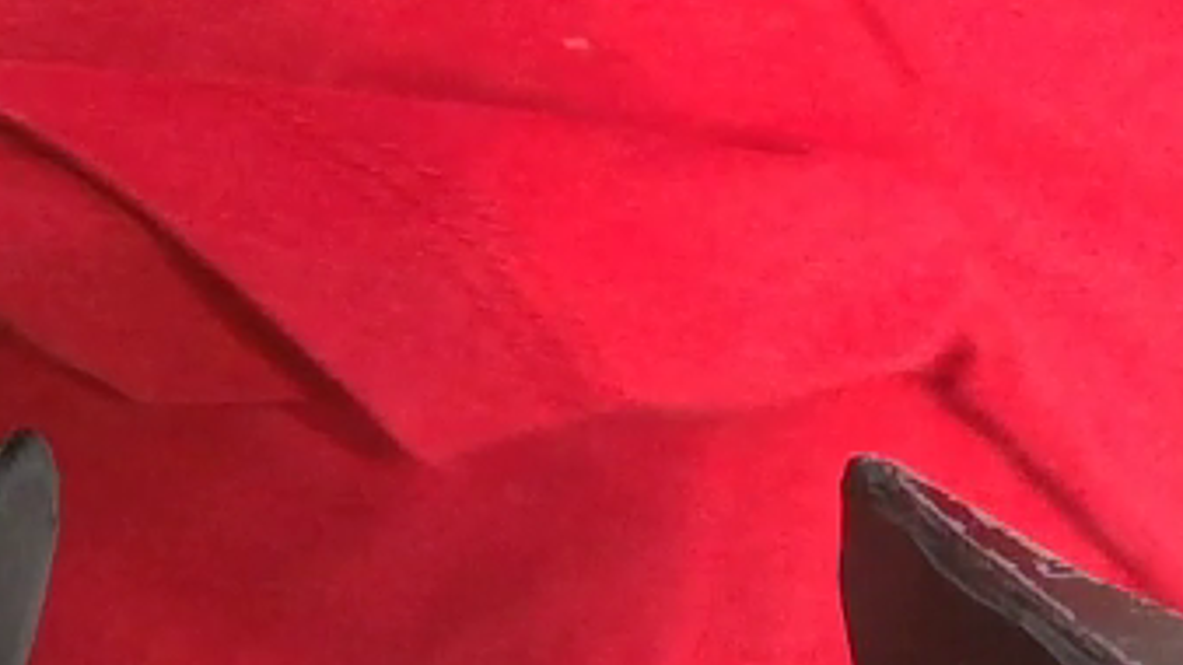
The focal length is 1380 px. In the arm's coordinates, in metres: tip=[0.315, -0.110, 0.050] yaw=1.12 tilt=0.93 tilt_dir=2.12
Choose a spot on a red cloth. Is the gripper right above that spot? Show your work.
Red cloth: pixel (467, 22)
Spot straight below the gripper: (299, 426)
Gap right in the image ≈ 0.024 m
Gap up in the image ≈ 0.052 m
Image right, in the arm's axes = (cos(yaw), sin(yaw)) = (cos(1.12), sin(1.12)) = (0.436, 0.900)
Image up, in the arm's axes = (-sin(yaw), cos(yaw)) = (-0.900, 0.436)
Move = gap right × image right + gap up × image up = 0.024 × (0.436, 0.900) + 0.052 × (-0.900, 0.436) = (-0.036, 0.044) m
Goal = tip + move = (0.315, -0.110) + (-0.036, 0.044) = (0.279, -0.066) m
Length of the move = √((-0.036)² + 0.044²) = 0.057 m
Lined up (within 0.02 m)? 0.057 ≥ 0.02, so no
